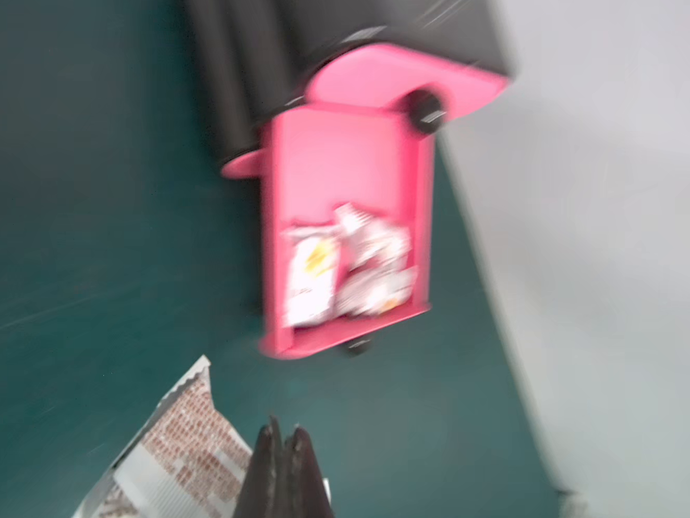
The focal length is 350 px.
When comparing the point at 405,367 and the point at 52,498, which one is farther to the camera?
the point at 405,367

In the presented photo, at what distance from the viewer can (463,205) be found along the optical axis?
0.584 metres

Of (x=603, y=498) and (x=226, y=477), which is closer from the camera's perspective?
(x=226, y=477)

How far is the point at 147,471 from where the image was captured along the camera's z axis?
0.088 m

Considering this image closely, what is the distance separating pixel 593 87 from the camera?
476mm

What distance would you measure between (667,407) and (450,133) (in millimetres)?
422

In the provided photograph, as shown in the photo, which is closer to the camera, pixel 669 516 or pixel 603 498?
pixel 669 516

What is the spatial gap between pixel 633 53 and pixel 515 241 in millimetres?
236

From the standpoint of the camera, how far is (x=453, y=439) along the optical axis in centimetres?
44.5

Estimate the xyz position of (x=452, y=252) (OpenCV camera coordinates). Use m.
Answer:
(0.144, -0.010, 0.525)

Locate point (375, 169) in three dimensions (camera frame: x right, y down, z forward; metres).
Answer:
(0.024, -0.073, 0.313)

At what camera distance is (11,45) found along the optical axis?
20.3 cm

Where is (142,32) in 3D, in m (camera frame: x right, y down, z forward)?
(-0.172, -0.181, 0.269)

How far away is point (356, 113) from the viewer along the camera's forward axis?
0.948 feet

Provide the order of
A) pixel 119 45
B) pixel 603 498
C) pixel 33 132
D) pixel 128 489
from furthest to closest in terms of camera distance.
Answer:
pixel 603 498 → pixel 119 45 → pixel 33 132 → pixel 128 489

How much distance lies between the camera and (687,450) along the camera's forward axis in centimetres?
49.2

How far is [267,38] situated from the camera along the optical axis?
7.79 inches

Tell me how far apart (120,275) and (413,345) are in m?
0.321

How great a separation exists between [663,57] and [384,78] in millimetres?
398

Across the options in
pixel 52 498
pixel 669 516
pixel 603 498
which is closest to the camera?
pixel 52 498

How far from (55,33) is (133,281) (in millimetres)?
183

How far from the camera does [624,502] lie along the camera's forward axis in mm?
548

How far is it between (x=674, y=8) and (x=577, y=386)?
0.428 meters
